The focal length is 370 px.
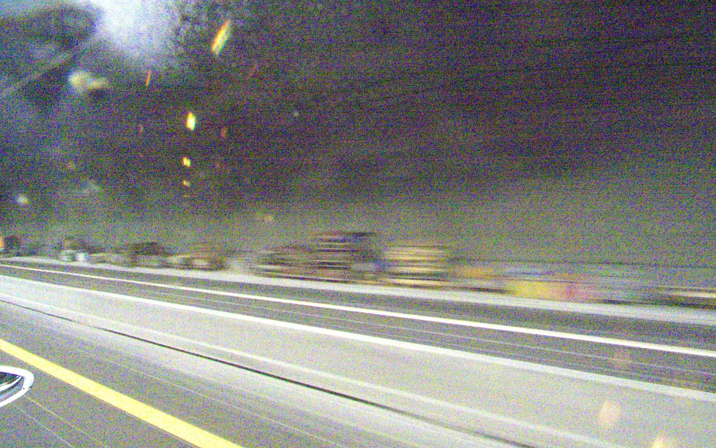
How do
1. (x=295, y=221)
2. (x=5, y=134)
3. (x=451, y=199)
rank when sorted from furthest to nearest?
1. (x=5, y=134)
2. (x=295, y=221)
3. (x=451, y=199)

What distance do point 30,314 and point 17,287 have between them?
177cm

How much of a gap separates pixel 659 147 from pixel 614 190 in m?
1.13

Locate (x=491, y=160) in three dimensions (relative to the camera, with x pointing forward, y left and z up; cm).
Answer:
(960, -348, 158)

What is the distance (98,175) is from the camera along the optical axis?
19.9m

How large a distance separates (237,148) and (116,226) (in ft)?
38.7

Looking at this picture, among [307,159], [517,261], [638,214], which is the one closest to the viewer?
[638,214]

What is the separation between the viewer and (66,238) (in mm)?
24151

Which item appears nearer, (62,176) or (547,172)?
(547,172)

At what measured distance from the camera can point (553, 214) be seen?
904cm

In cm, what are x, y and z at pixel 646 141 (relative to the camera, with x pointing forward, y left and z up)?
(787, -615, 169)

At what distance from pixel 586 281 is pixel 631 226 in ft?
5.55

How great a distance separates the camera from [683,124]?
7469 mm

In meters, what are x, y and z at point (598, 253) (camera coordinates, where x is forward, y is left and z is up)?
(8.49, -5.56, -0.65)

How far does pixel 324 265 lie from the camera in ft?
35.8

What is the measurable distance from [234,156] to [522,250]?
10.6m

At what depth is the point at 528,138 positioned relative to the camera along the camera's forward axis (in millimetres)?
8960

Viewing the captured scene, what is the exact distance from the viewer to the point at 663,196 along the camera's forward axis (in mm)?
7913

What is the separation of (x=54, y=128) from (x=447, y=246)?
19569 mm

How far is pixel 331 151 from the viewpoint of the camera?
11.9 m

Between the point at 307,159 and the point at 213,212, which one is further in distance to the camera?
the point at 213,212

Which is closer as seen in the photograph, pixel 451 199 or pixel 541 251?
pixel 541 251

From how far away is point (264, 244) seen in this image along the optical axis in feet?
47.0
